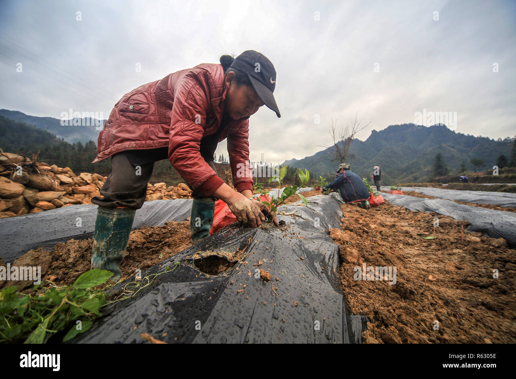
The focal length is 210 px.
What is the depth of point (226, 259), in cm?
60.8
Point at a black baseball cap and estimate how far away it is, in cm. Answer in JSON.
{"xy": [259, 75], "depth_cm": 77.1}
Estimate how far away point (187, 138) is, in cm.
68.0
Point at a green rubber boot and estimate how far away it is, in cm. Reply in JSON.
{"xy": [111, 238], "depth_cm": 73.3}
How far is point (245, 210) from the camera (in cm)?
67.0
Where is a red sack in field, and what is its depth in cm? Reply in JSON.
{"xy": [226, 214], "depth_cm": 96.1}
